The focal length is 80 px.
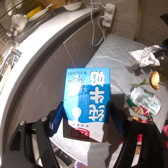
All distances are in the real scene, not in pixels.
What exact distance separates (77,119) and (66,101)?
2.9cm

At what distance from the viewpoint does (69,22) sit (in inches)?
9.27

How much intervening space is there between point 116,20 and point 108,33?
13.6cm

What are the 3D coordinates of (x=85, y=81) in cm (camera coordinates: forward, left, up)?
(10.6, -0.2, 0.3)

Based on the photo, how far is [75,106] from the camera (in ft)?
0.334

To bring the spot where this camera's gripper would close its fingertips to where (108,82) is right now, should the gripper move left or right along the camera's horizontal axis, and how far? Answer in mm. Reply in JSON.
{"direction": "right", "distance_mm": 28}

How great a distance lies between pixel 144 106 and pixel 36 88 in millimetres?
344

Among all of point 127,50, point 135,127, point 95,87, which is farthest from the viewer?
point 127,50

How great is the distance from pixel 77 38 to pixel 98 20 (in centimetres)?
21.4

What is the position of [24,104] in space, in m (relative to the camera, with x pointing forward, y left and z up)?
(0.218, 0.214, -0.074)

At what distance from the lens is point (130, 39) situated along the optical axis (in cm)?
39.6

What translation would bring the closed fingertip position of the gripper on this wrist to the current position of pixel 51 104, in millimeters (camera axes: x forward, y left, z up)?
(226, 160, -62)

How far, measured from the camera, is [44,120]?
0.068 m

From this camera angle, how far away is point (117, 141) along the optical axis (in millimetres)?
175

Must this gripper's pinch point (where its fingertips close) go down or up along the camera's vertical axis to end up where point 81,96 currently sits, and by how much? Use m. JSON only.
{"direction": "up", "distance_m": 0.019}

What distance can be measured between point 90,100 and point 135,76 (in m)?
0.237

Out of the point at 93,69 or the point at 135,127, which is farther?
the point at 93,69

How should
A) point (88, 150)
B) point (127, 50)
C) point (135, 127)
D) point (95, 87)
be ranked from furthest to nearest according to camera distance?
point (127, 50), point (88, 150), point (95, 87), point (135, 127)

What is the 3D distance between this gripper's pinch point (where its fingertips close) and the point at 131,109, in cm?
16.7

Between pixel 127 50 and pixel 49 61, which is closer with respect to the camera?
pixel 49 61

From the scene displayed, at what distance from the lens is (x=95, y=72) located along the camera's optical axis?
0.348 ft

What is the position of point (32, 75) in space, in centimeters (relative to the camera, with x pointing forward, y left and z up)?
(21.6, 16.5, 2.7)

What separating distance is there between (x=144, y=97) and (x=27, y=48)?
16.98 inches

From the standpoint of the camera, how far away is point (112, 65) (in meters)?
0.286

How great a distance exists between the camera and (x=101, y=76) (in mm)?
103

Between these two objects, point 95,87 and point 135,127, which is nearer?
point 135,127

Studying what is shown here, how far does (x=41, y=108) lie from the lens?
305 mm
